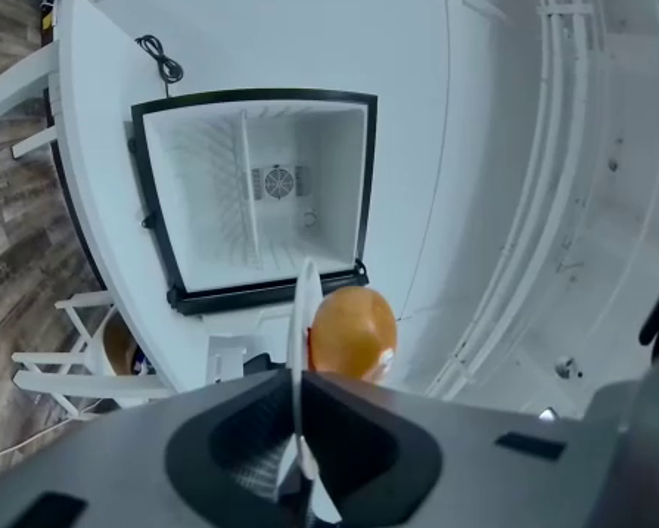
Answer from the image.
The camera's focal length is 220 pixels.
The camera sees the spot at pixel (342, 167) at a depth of 52.0 centimetres.
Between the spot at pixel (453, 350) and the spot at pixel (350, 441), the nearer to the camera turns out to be the spot at pixel (350, 441).
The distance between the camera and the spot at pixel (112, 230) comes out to 24.0 centimetres.
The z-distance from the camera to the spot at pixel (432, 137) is 118.0 centimetres.
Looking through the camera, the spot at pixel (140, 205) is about 33.2 centimetres away.
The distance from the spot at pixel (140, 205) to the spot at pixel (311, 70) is 64.5 centimetres.
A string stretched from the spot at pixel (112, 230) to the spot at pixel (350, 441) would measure 38.9 centimetres.
